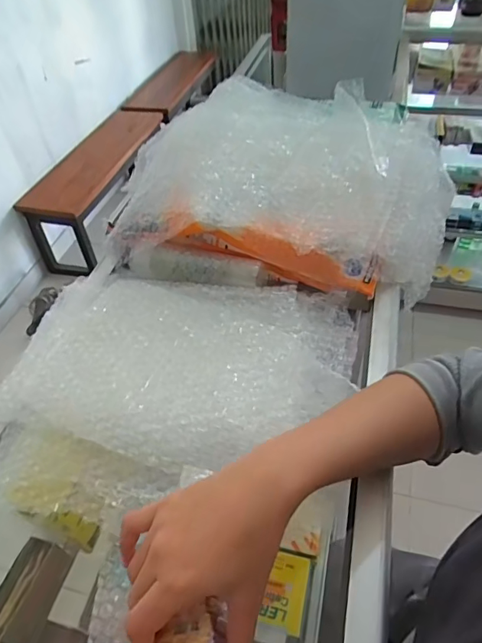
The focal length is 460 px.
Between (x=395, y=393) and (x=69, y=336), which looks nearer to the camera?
(x=395, y=393)

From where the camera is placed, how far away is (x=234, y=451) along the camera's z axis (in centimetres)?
39.5

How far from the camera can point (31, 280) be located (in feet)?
6.95

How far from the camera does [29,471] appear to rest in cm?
40.9

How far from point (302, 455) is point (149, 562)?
0.12 metres

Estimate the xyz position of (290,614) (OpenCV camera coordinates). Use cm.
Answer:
(5.2, 30.5, 47.5)

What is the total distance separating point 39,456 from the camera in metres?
0.41

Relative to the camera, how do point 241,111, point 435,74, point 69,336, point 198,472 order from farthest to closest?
1. point 435,74
2. point 241,111
3. point 69,336
4. point 198,472

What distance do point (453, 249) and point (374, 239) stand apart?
1.60m

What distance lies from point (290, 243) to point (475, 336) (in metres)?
1.53

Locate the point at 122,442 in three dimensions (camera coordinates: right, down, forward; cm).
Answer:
(-10.5, 10.8, 40.6)

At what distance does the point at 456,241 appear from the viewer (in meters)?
1.88

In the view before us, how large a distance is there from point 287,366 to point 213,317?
0.354 ft

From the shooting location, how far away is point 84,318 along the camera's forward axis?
51.7 cm

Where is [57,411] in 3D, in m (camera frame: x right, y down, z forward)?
(-0.175, 0.085, 0.434)

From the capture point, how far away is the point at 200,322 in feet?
1.65

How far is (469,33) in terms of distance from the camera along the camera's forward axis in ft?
4.29

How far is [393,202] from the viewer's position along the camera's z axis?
0.56 metres

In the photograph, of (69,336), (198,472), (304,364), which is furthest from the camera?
(69,336)

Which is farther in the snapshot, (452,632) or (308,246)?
(308,246)

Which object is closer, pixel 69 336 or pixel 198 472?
pixel 198 472

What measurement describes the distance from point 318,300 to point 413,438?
0.689ft

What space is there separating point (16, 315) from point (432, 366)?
200.7cm
